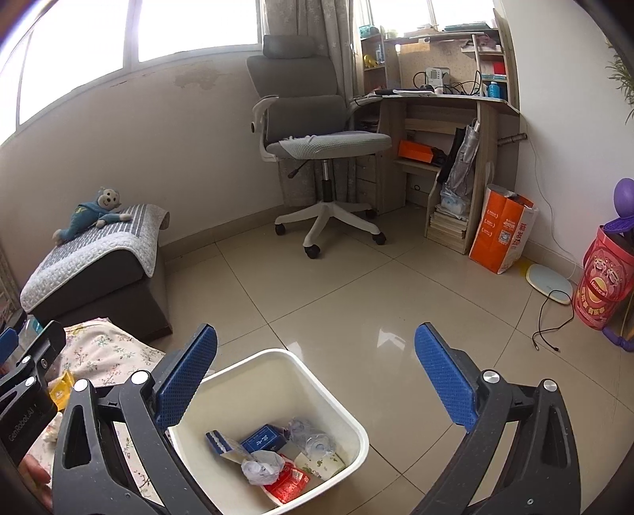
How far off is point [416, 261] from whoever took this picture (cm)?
97.7 cm

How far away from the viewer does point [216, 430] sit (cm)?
32.5 cm

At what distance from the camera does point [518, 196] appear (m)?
0.803 m

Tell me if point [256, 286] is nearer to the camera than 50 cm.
Nope

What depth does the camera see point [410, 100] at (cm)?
105.4 cm

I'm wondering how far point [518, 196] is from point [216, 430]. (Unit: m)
1.325 m

